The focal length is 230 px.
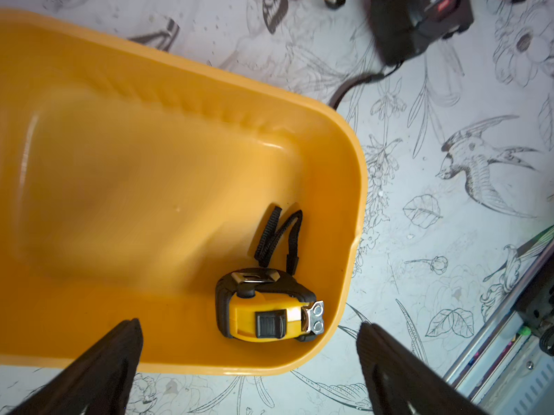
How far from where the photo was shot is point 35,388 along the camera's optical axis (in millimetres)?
160

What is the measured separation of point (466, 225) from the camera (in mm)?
274

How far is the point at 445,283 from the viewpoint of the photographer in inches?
10.69

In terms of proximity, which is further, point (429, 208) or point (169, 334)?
point (429, 208)

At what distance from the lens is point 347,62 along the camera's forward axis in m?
0.218

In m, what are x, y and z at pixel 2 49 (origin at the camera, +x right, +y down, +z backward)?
(-0.145, -0.079, -0.107)

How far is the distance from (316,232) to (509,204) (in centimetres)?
24.5

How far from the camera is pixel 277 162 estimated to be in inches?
8.01

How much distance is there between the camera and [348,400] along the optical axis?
0.811ft

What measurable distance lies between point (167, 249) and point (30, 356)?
91mm

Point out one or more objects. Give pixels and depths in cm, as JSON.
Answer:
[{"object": "black tape measures", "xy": [415, 25], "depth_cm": 19.0}, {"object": "yellow-and-black tape measure", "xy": [268, 309], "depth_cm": 14.7}]

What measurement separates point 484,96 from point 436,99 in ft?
0.202

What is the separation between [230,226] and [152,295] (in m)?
0.080

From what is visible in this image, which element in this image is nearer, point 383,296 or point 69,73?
point 69,73

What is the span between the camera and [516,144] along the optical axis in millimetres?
287

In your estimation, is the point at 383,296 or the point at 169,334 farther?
the point at 383,296

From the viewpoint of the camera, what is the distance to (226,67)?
0.609 feet

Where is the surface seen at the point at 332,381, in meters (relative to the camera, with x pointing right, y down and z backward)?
(0.053, 0.161, -0.240)
